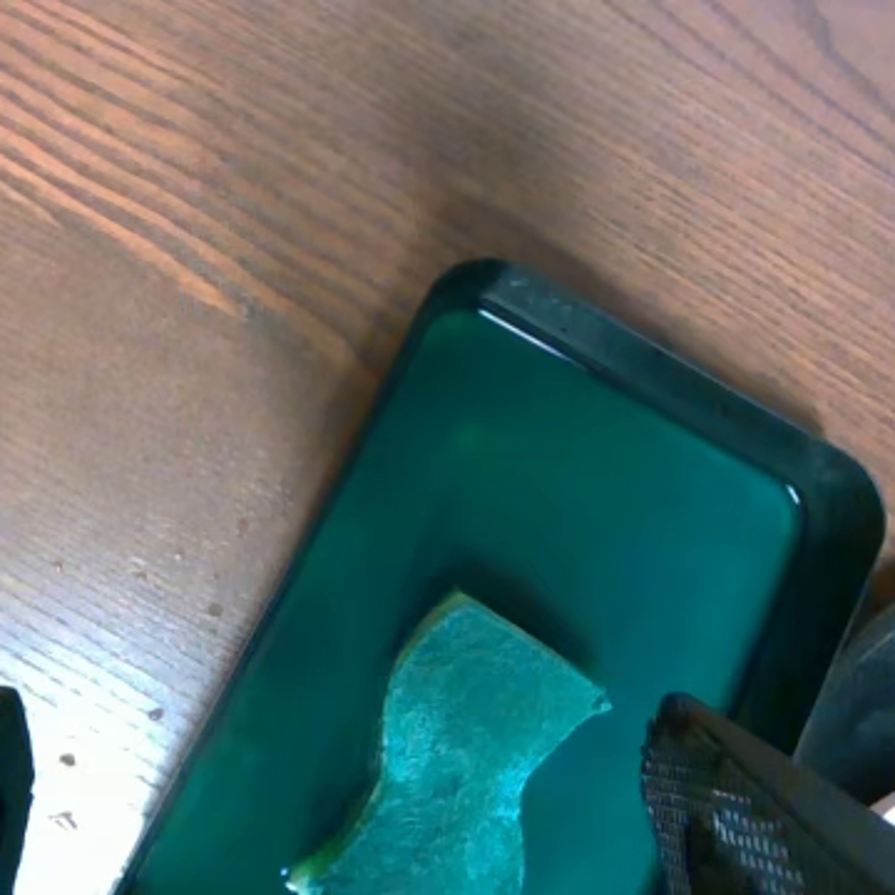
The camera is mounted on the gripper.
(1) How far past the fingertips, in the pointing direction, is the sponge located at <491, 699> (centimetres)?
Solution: Still 14.0cm.
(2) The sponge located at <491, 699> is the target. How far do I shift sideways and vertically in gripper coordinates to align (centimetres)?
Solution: Move the gripper 5.2cm right and 12.7cm down.
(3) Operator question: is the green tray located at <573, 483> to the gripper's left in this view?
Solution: Nope
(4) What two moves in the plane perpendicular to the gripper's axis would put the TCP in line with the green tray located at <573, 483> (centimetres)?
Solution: Shift 9.0cm right and 7.7cm down.
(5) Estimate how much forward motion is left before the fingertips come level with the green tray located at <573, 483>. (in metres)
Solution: It's 0.203m.
